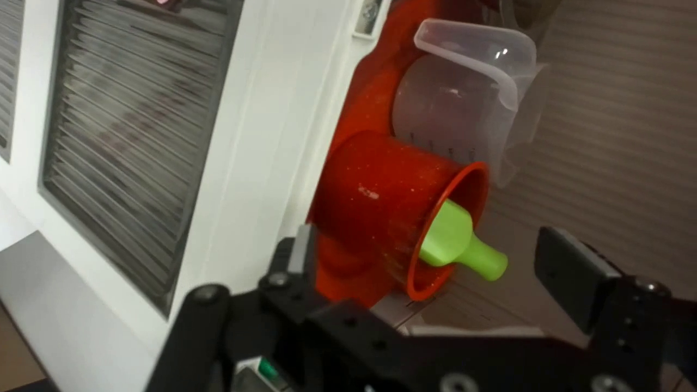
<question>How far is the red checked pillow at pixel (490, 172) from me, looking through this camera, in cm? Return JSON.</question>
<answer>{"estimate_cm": null}</answer>
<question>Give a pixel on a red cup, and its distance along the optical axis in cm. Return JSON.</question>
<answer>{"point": [380, 191], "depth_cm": 23.5}</answer>
